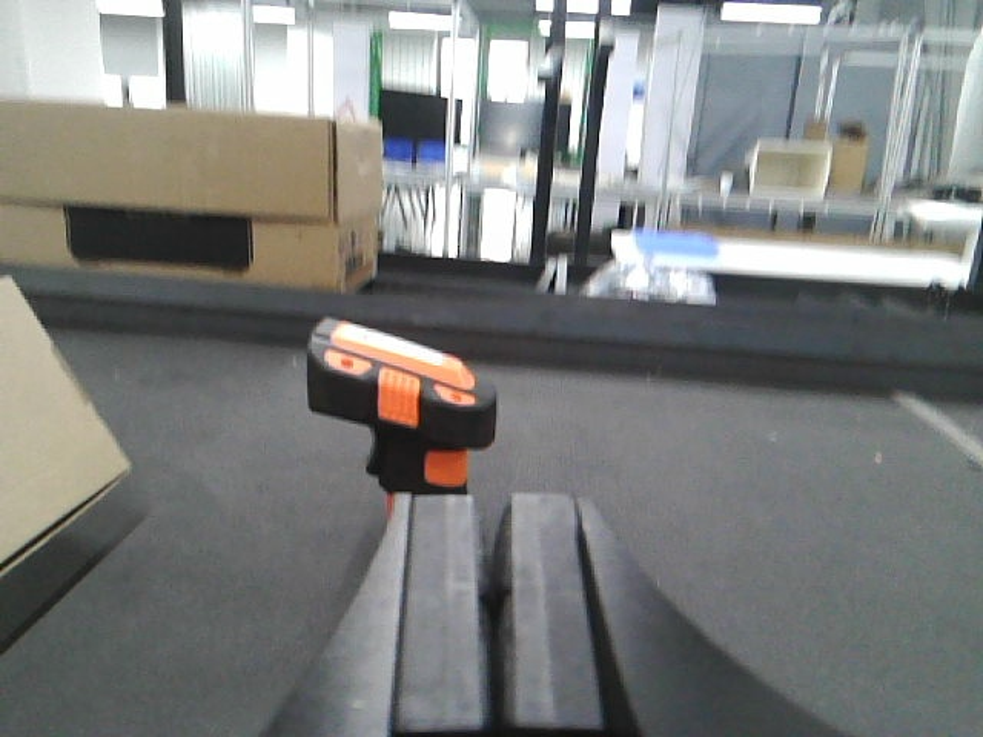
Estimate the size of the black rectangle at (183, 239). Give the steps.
True size ~ 24.0 cm
Edges: (68, 232), (250, 244)
Size in pixels = sqrt((250 - 68)**2 + (244 - 232)**2) = 182 px
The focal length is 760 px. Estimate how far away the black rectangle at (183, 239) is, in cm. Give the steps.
Distance from the camera = focal length * true size / size in pixels = 760 * 24.0 / 182 = 100.2 cm
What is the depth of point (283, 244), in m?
0.997
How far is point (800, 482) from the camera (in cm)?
67.6
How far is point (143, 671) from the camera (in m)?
0.411
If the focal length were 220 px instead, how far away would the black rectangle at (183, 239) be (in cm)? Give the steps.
Distance from the camera = focal length * true size / size in pixels = 220 * 24.0 / 182 = 29.0 cm
